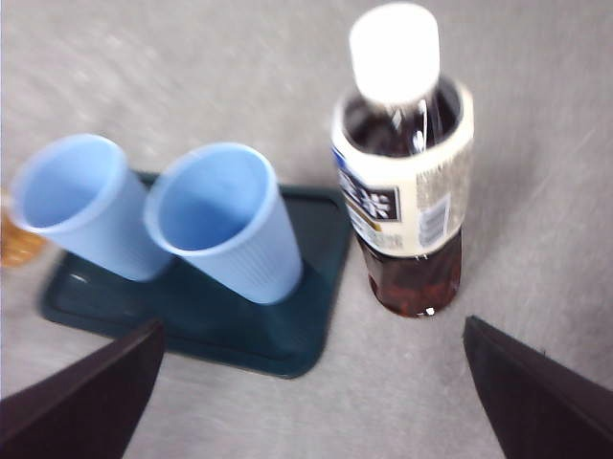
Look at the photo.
Which of the blue cup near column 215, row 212 or the dark tea bottle near column 403, row 128 does not have the other one to its right, from the camera's view?
the dark tea bottle

Scanning the image like a line of Arabic text, which would you come to first, the blue cup or the dark tea bottle near column 403, row 128?
the dark tea bottle

Reading the picture upward from its lower edge, which comes last, the dark tea bottle near column 403, row 128 or the blue cup?
the dark tea bottle

If someone blew on the tray near column 212, row 324 from the side facing the middle of the photo, which way would it drift in the image, right or left?
left

In the OpenGL convention, where the camera looks down the negative z axis, which object has a z value nearer to zero, the blue cup or the dark tea bottle near column 403, row 128?
the dark tea bottle

Which side should I shove the tray near column 212, row 324 from, left or right, so it slides out of the frame across the more distant side edge?
left

